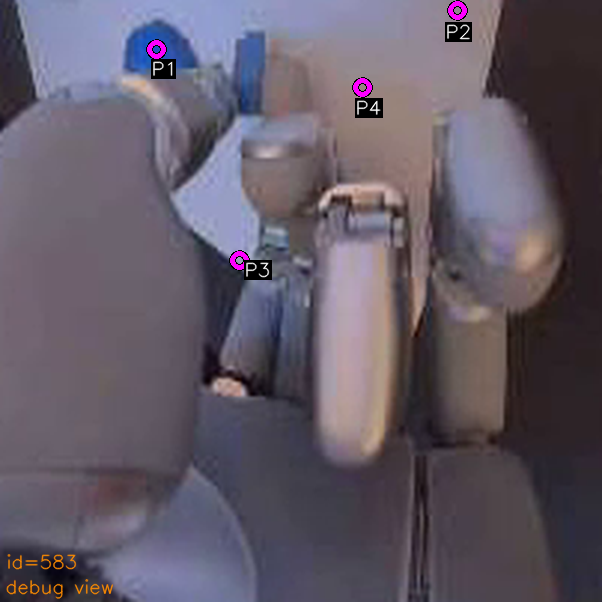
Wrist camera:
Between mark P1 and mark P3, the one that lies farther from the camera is mark P3.
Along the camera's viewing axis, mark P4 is 0.13m out.
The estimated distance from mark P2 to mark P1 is 0.13m.
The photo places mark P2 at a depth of 0.10m.
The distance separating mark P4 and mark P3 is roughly 0.13m.
